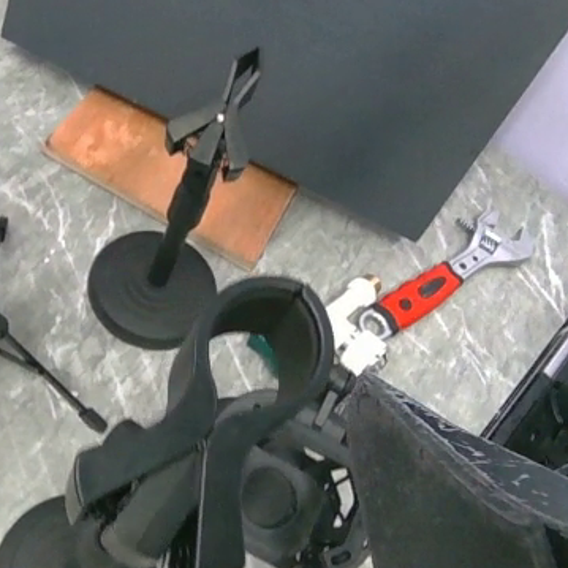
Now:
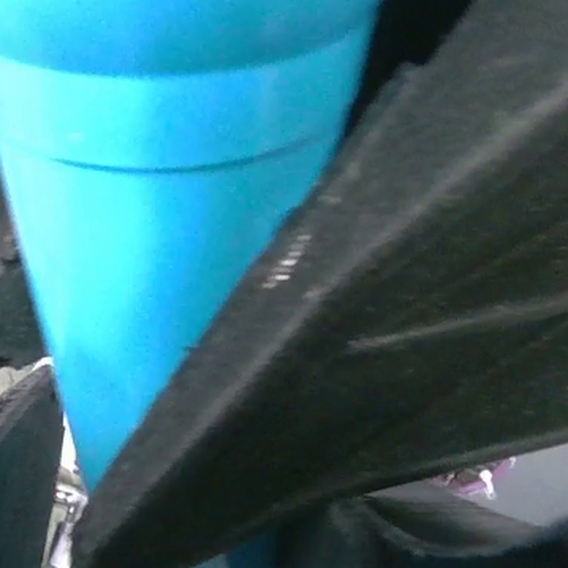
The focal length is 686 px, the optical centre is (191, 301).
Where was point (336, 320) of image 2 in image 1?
moved
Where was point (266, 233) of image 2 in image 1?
out of view
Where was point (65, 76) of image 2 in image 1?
out of view
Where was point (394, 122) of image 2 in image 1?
out of view
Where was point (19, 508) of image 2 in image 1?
on the gripper
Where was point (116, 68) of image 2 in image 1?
out of view
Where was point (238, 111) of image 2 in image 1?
out of view
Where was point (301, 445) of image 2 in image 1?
on the gripper
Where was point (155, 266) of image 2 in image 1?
out of view
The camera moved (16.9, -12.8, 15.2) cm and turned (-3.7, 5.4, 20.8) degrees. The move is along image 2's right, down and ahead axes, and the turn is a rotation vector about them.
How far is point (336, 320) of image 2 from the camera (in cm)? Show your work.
Match in image 1: it moved, so can't triangulate
Estimated depth ≈ 5.7 cm
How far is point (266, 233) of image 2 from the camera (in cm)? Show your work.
Match in image 1: out of view, so can't triangulate
Estimated depth ≈ 6.2 cm
